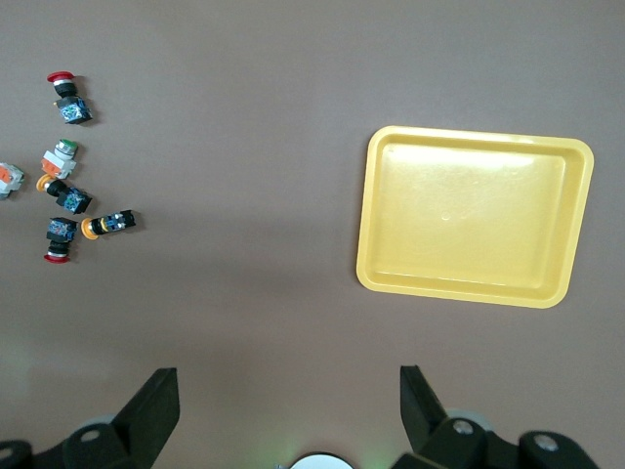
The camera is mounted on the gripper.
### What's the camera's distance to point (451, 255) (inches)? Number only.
24.7

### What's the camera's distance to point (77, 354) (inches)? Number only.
29.1

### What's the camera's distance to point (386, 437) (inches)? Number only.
27.5

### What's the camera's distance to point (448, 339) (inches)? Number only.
25.7

